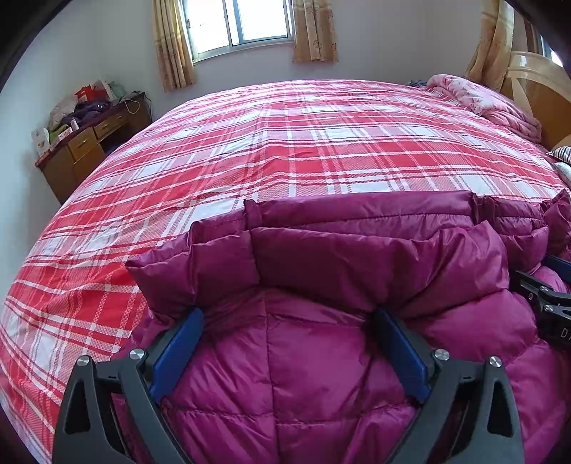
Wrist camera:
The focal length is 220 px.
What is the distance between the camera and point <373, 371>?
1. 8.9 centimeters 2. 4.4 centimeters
1
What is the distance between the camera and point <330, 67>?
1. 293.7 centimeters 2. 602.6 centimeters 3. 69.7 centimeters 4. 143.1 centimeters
4
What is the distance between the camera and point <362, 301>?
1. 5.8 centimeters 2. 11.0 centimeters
2
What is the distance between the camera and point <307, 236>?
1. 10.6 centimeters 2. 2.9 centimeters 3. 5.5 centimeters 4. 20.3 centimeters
1
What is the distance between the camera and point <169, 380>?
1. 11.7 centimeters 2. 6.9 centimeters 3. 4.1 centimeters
2
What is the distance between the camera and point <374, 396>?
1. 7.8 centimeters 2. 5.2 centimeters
1
